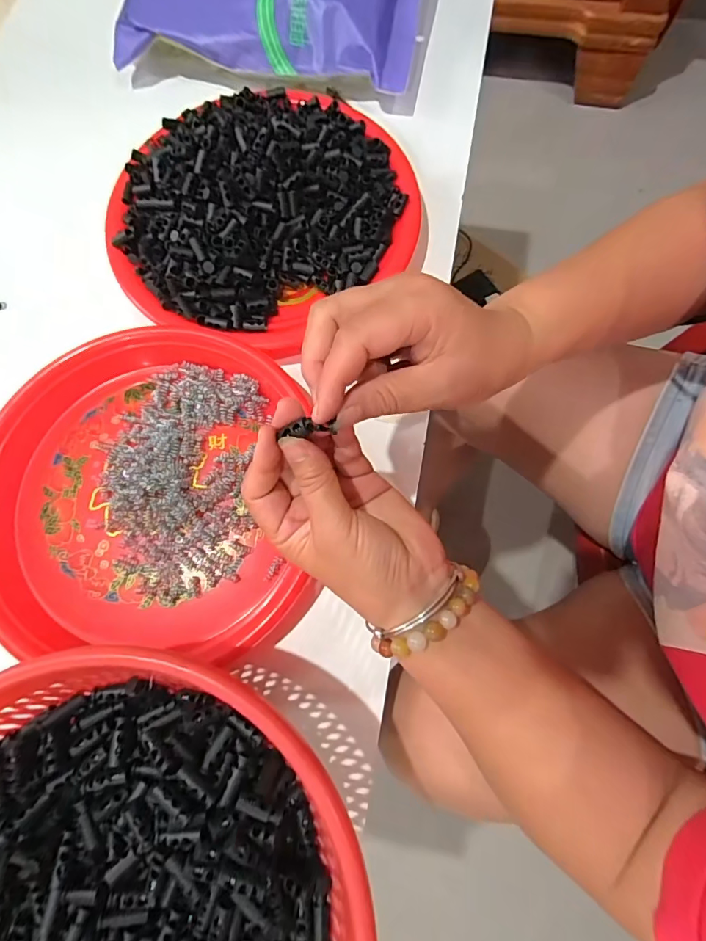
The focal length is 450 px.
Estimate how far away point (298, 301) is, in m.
0.353
